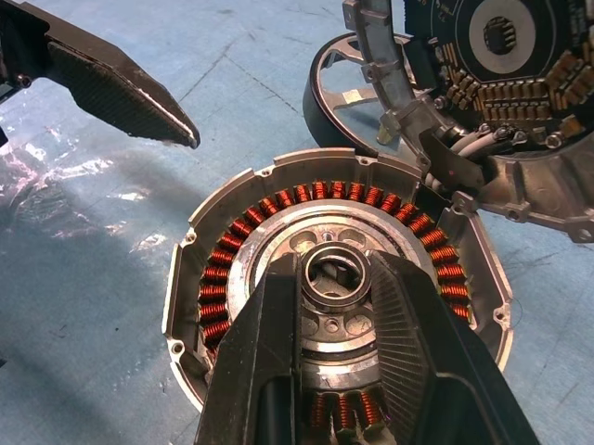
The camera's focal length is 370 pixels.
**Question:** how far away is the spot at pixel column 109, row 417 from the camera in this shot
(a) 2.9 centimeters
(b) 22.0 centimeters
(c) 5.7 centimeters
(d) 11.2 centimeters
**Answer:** d

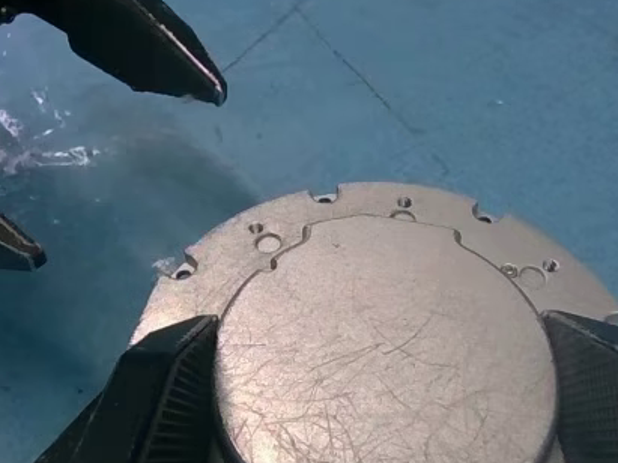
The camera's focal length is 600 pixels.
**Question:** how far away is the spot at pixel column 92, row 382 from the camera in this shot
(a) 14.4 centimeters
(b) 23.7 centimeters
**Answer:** a

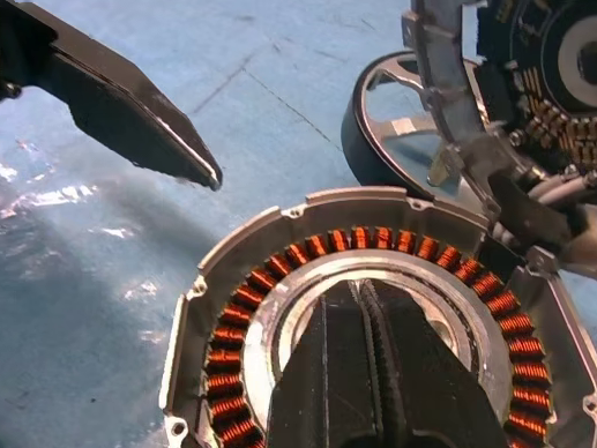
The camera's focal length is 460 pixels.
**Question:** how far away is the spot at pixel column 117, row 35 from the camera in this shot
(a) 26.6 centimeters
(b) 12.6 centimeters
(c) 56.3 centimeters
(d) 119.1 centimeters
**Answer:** a

